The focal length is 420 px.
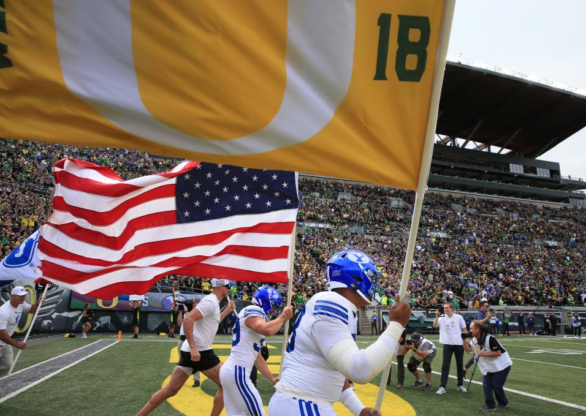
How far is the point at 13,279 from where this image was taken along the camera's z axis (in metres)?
10.1

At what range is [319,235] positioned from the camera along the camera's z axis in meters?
36.9

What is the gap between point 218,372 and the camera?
6.30 m

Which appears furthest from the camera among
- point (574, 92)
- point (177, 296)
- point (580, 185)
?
point (580, 185)

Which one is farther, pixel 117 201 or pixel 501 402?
pixel 501 402

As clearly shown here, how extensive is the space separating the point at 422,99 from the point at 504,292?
3538 centimetres

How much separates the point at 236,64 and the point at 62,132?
124 cm

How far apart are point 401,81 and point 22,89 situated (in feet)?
8.26

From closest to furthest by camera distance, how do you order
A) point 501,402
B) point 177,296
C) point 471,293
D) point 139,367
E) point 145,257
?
point 145,257 → point 501,402 → point 139,367 → point 177,296 → point 471,293

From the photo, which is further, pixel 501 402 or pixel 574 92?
pixel 574 92

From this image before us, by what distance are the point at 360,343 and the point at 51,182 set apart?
76.9 feet

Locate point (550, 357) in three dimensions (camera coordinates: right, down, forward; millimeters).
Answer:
(9427, 5470, 15309)

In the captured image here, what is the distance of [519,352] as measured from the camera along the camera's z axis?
55.2 ft

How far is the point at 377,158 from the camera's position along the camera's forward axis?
120 inches

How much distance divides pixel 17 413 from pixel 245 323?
4.43 m

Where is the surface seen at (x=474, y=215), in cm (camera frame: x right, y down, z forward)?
(2147, 87, 4947)

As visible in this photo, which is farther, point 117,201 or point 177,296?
point 177,296

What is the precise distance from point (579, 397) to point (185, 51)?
10.2 metres

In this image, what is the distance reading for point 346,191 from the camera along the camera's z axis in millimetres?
46220

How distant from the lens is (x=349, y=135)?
119 inches

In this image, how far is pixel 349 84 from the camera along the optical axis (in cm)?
301

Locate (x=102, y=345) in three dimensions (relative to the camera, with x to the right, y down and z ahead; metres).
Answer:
(-7.34, 5.29, 16.14)

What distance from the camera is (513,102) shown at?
4863cm
